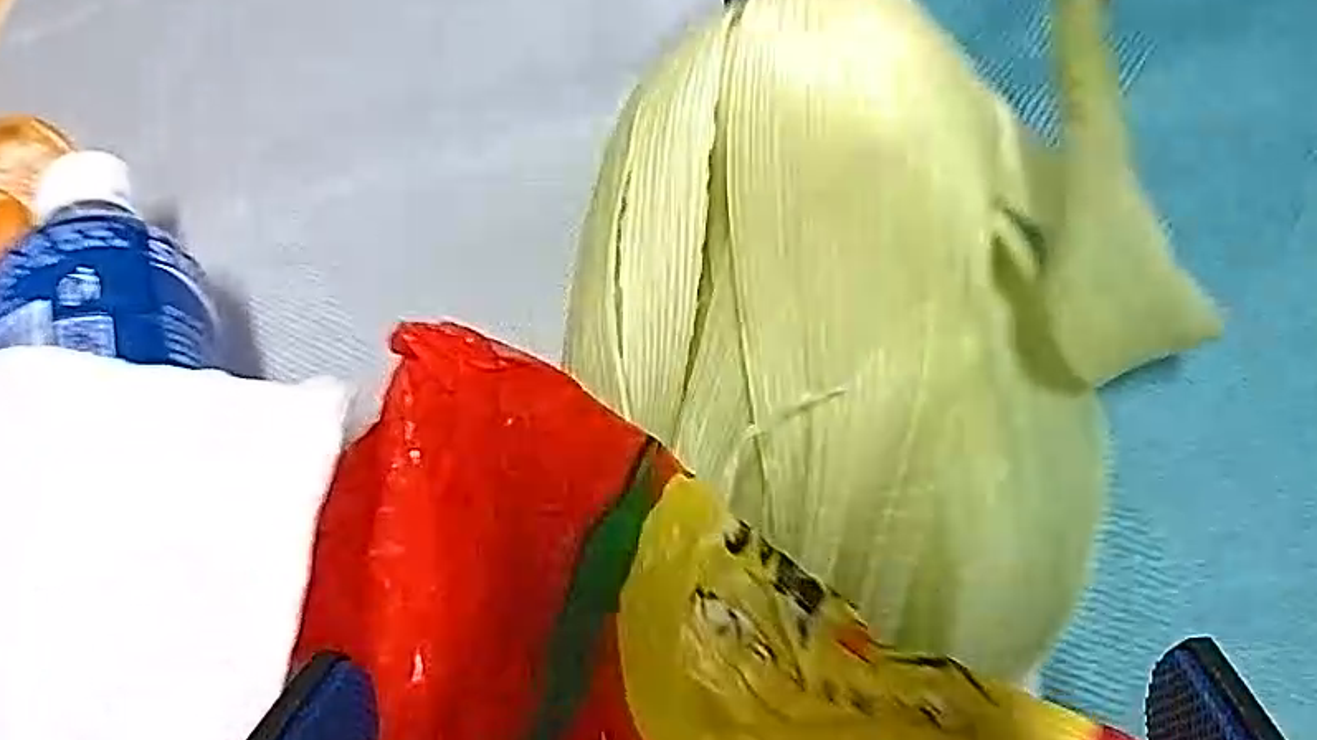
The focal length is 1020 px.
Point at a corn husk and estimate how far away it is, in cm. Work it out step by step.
Position in the image: (860, 344)
Edge pixels: (632, 87), (1159, 361)
Apparent span = sqrt((1159 - 632)**2 + (361 - 87)**2) = 594 px
Actual span ~ 10.1 cm
Depth = focal length * actual span / apparent span = 1020 * 10.1 / 594 = 17.3 cm
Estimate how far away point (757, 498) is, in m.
0.161
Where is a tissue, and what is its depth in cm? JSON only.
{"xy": [116, 575], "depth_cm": 13.1}
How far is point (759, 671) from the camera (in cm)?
12.4
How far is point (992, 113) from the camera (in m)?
0.169
